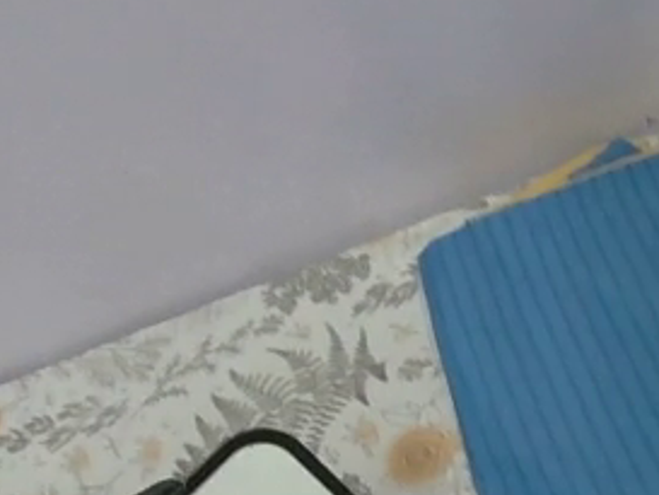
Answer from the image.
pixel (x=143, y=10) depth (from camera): 0.60 m
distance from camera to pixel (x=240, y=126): 0.66 m
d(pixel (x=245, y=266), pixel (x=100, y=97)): 0.16 m
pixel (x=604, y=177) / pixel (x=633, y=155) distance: 0.02 m
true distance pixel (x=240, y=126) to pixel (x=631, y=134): 0.25 m
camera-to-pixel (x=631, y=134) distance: 0.67 m
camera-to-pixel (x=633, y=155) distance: 0.62 m
